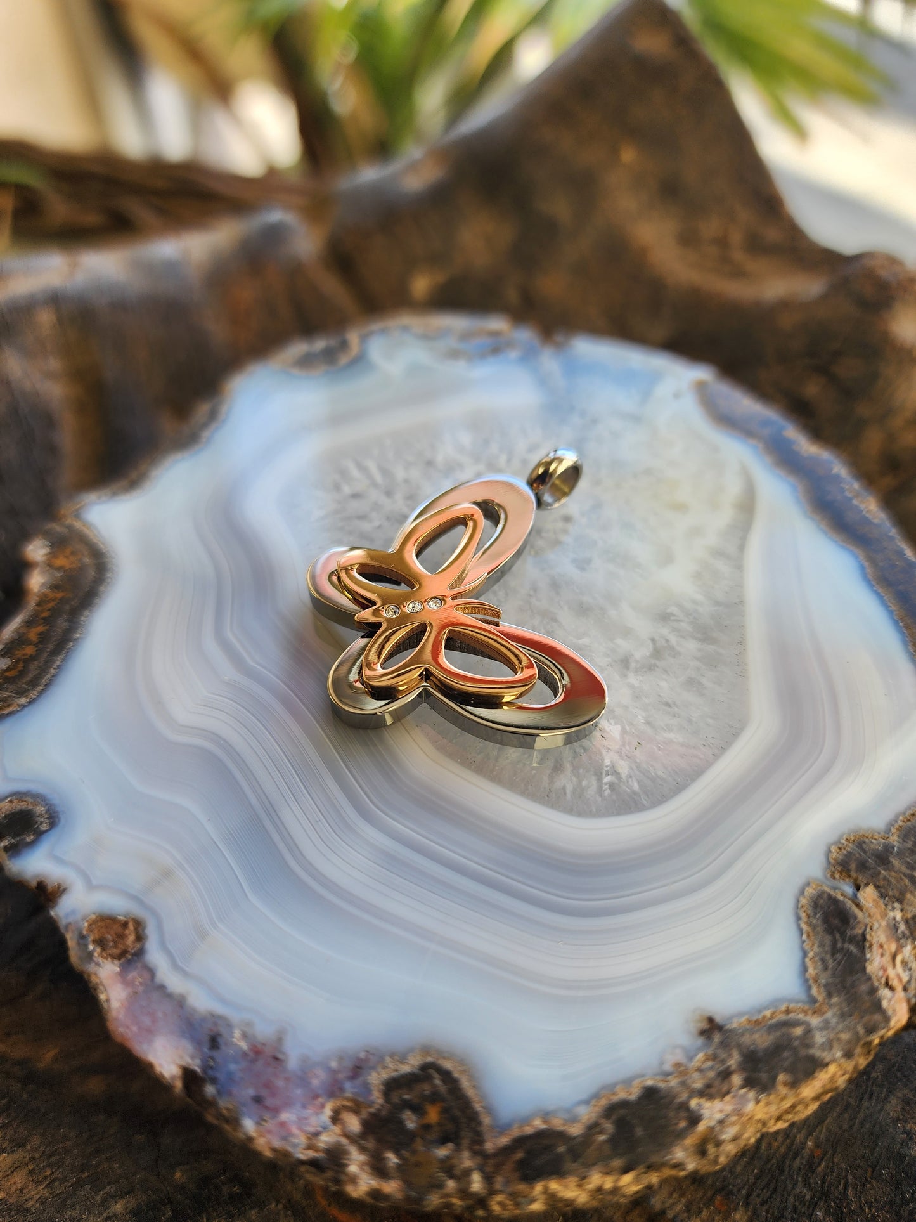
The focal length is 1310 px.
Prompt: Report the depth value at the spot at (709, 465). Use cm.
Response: 13.4 cm or so.

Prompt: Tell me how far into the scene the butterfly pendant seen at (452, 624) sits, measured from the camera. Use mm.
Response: It's about 116 mm away.

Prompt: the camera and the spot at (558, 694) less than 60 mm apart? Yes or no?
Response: no

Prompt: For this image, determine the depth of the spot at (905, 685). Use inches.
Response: Close to 4.4 in.

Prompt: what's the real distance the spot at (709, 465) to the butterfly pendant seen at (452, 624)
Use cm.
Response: It comes to 3.6 cm.

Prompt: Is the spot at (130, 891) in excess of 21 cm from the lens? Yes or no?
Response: no

